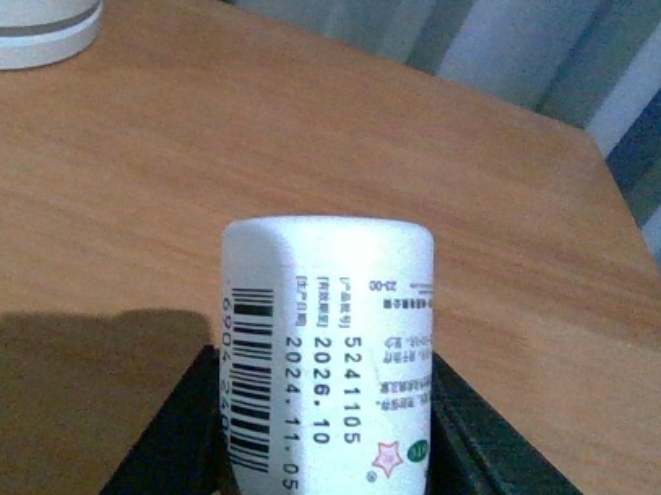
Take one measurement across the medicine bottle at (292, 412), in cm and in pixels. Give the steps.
Physical size ~ 2.6 cm
Endpoints: (219, 411), (428, 414)
Apparent size = sqrt((428 - 219)**2 + (414 - 411)**2) = 209 px
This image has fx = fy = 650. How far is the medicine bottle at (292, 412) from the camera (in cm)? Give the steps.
Depth = focal length * physical size / apparent size = 650 * 2.6 / 209 = 8.1 cm
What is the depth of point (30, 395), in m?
0.171
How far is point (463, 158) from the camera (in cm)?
34.9
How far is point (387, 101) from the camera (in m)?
0.372
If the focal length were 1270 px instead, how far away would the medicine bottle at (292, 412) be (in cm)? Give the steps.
Depth = focal length * physical size / apparent size = 1270 * 2.6 / 209 = 15.8 cm
